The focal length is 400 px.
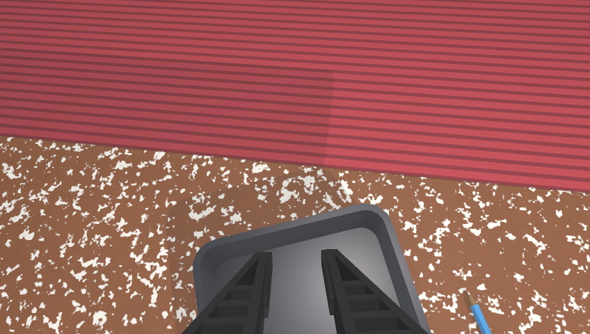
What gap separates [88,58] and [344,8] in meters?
1.133

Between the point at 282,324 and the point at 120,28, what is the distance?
1736mm

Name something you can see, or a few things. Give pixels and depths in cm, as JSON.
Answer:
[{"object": "bin", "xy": [303, 266], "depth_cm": 48.4}]

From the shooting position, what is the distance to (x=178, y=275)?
493mm

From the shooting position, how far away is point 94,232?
0.525 metres

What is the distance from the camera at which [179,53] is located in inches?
67.15

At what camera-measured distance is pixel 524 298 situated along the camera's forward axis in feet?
1.490

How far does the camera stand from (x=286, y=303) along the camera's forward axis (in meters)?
0.467

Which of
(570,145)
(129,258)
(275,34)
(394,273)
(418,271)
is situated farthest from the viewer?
(275,34)

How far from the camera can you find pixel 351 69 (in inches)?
63.27

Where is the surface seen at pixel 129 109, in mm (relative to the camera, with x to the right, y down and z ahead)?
(-662, -229, 1598)

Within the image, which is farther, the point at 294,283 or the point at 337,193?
the point at 337,193

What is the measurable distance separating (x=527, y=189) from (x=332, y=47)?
50.14 inches

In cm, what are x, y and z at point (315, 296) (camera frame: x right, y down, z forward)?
(2.4, 15.2, 46.8)

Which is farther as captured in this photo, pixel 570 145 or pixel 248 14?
pixel 248 14

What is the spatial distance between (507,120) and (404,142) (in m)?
0.387

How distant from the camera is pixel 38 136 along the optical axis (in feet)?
5.156

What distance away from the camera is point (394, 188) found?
0.522m
